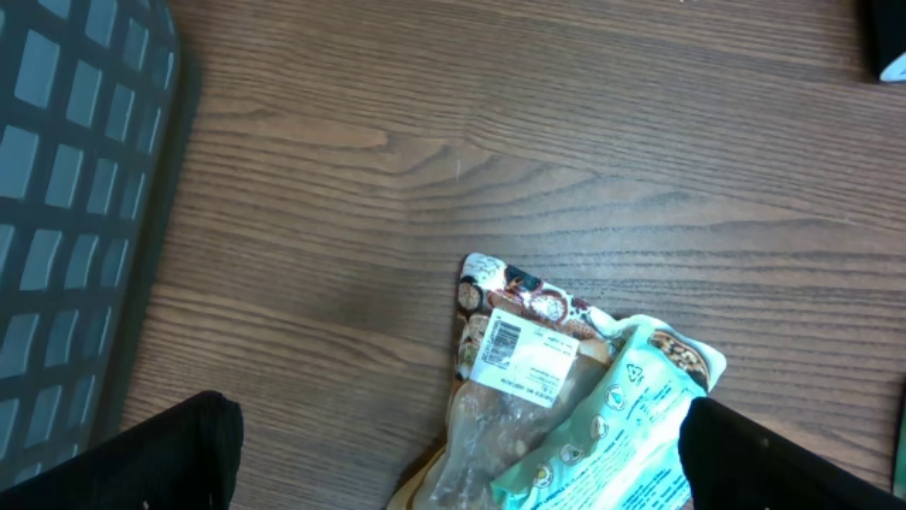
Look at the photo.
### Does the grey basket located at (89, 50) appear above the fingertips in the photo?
Yes

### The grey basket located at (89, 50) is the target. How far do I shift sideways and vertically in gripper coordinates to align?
Left: 15.2 cm / up: 6.6 cm

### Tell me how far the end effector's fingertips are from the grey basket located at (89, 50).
21.4 cm

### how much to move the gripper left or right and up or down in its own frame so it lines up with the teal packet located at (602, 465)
Right: 7.2 cm / down: 11.6 cm

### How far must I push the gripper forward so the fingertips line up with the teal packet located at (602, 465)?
8.4 cm

